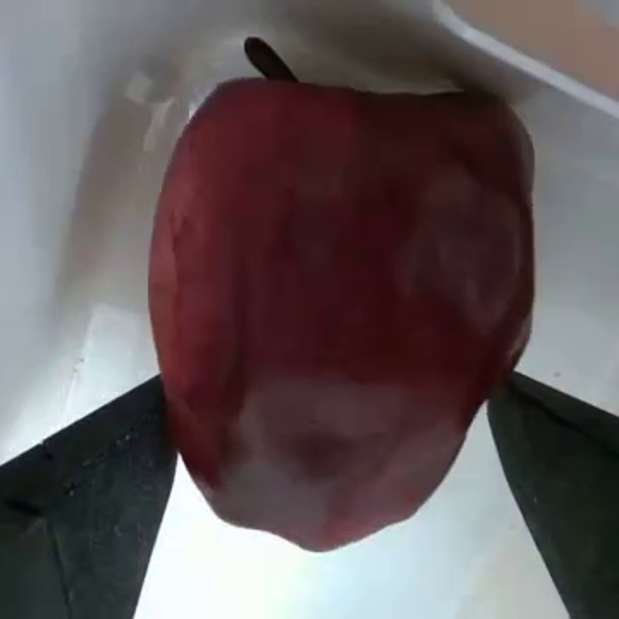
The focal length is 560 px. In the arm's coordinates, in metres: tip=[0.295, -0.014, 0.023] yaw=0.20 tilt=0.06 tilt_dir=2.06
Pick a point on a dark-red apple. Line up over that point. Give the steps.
Dark-red apple: at (341, 310)
Going straight down, the gripper lands at: (348, 401)
Offset right in the picture ≈ -0.003 m
Offset up in the picture ≈ 0.025 m
Picture right, in the arm's axes = (cos(yaw), sin(yaw)) = (cos(0.20), sin(0.20)) = (0.980, 0.199)
Picture up, in the arm's axes = (-sin(yaw), cos(yaw)) = (-0.199, 0.980)
Move = offset right × picture right + offset up × picture up = -0.003 × (0.980, 0.199) + 0.025 × (-0.199, 0.980) = (-0.008, 0.024) m
New position = tip + move = (0.295, -0.014) + (-0.008, 0.024) = (0.287, 0.010) m
Length of the move = √((-0.008)² + 0.024²) = 0.025 m
Lined up before the move (within 0.02 m)? 0.025 ≥ 0.02, so no
